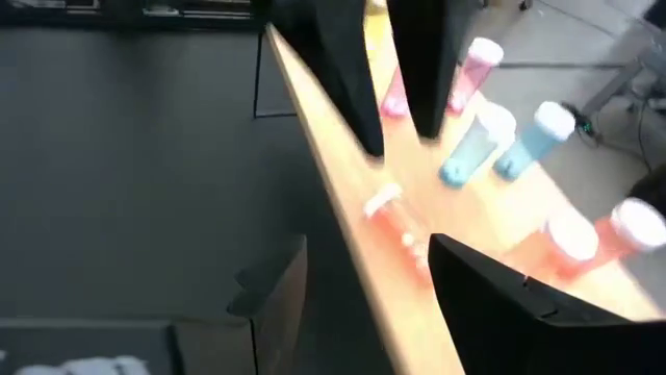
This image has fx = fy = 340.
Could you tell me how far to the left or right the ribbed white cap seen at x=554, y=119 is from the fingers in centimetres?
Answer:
right by 14.5 cm
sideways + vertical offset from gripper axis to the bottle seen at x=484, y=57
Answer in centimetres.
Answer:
right by 11.2 cm / up by 6.0 cm
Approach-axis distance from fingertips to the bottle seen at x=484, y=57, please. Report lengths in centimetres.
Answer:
19.9 cm
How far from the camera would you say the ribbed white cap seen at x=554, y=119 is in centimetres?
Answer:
23.7 cm
